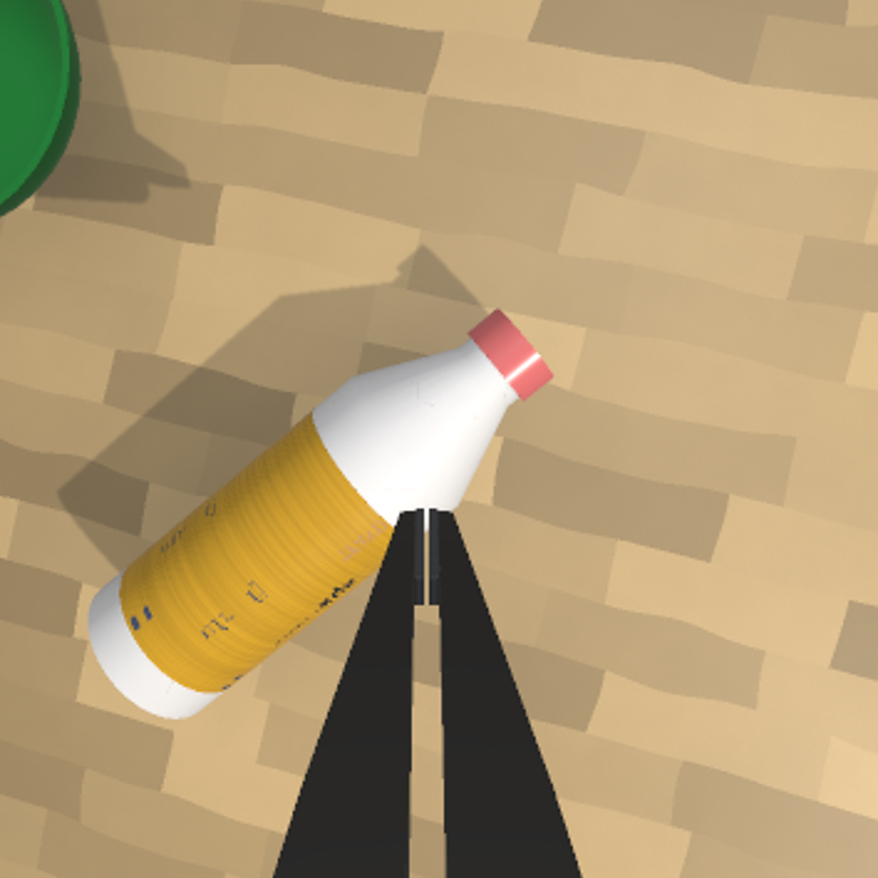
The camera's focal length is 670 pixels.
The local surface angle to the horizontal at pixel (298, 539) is 10°.
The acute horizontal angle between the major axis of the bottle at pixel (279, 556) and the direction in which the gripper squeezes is 39°.
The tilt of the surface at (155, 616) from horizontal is 11°.
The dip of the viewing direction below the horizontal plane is 83°.
